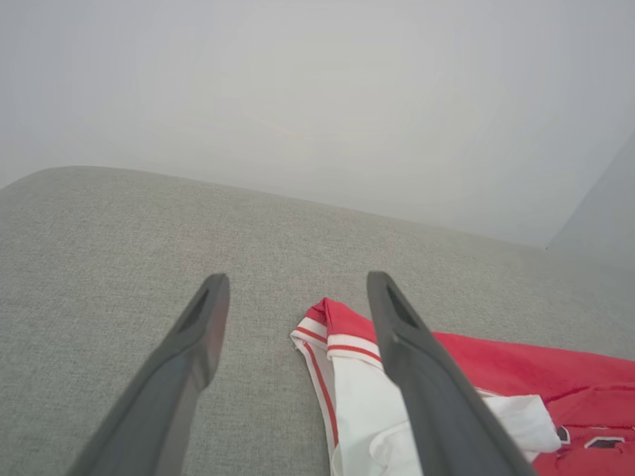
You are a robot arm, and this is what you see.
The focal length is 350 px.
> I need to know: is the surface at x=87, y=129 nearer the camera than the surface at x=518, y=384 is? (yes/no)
no
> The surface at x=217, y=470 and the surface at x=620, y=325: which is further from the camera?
the surface at x=620, y=325
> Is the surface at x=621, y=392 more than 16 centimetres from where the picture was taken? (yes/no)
yes
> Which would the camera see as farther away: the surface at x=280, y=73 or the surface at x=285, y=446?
the surface at x=280, y=73
